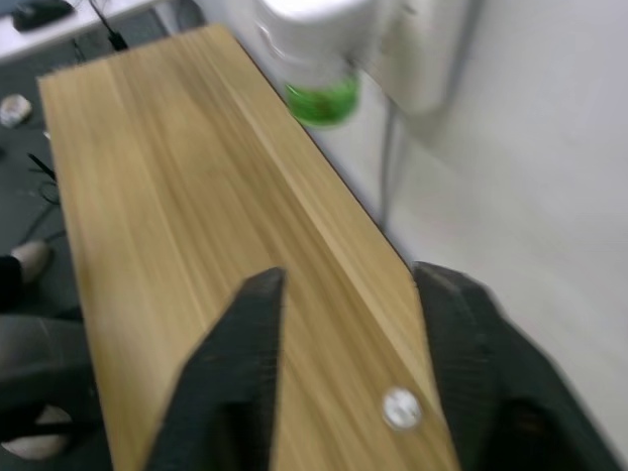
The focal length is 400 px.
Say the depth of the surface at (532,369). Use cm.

6.4cm

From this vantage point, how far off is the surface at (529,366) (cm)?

6.4cm

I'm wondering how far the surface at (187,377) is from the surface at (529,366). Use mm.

57mm

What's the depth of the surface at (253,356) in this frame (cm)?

6.7cm

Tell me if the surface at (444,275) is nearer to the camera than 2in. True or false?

false

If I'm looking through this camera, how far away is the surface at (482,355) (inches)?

2.6in

